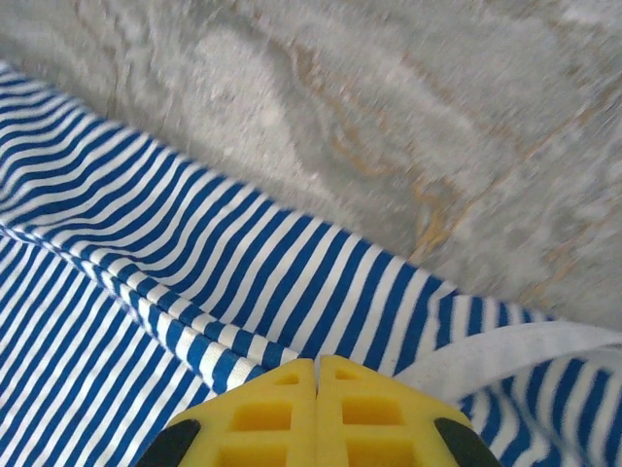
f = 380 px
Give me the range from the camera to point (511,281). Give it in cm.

15.1 cm

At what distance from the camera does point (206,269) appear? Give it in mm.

175 mm

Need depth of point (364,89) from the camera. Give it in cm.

18.0 cm

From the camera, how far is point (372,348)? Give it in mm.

151 mm

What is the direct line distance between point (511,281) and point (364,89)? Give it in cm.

10.8 cm

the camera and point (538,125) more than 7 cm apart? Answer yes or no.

yes

